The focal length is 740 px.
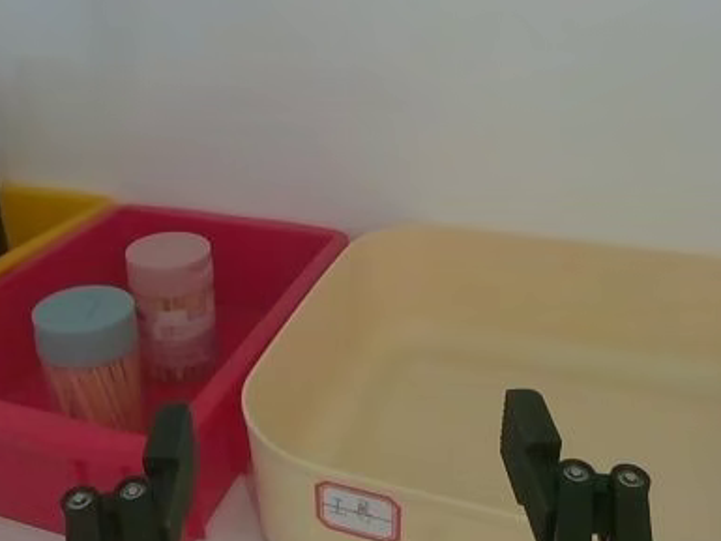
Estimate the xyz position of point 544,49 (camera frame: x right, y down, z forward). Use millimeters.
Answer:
(103, -124, 417)

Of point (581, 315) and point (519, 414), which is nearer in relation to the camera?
point (519, 414)

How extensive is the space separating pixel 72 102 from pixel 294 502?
0.365m

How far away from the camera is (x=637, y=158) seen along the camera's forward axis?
427mm

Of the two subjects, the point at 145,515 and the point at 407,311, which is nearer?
the point at 145,515

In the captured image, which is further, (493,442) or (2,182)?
(2,182)

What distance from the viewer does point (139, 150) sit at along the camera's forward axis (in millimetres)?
517

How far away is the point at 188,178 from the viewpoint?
1.691 ft

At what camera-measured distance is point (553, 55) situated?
1.366ft

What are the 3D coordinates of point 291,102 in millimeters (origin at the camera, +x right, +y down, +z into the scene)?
(-45, -108, 471)

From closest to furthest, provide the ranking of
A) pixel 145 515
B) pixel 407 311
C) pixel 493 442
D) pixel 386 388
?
pixel 145 515
pixel 493 442
pixel 386 388
pixel 407 311

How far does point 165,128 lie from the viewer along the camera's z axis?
1.654ft

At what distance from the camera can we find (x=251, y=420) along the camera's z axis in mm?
284

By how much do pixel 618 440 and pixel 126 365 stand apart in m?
0.261

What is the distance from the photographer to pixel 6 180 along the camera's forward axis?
1.846 ft

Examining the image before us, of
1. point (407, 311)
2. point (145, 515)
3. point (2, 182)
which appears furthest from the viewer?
point (2, 182)

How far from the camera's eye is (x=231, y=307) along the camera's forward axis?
1.661 feet

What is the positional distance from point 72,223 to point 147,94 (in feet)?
0.335

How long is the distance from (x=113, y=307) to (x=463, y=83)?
0.778 feet

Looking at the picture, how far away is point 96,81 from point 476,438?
1.144 ft

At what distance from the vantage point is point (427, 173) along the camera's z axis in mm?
465

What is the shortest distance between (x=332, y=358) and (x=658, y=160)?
217 mm

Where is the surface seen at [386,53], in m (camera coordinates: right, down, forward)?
(0.015, -0.130, 0.441)
